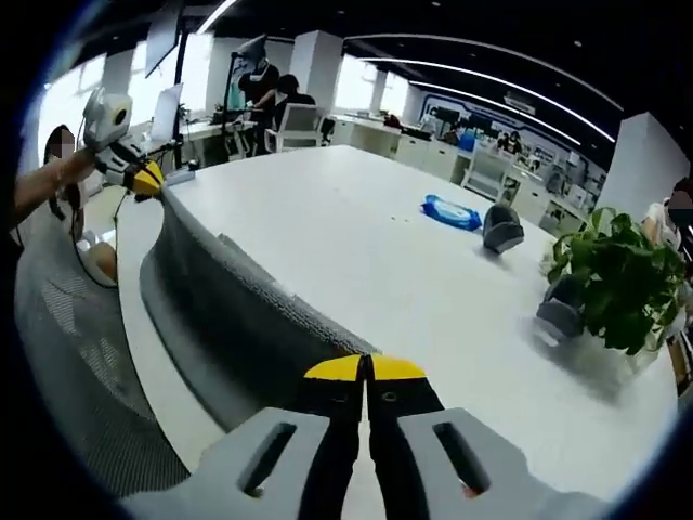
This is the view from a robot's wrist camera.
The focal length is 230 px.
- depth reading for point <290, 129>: 201.7 centimetres.
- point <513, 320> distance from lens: 32.7 centimetres.
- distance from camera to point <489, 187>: 226.6 centimetres.
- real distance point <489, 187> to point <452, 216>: 219.7 centimetres.
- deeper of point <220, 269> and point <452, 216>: Point <452, 216>.
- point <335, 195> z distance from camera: 60.9 centimetres.
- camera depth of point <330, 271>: 36.1 centimetres.
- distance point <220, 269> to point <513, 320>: 43.6 centimetres.
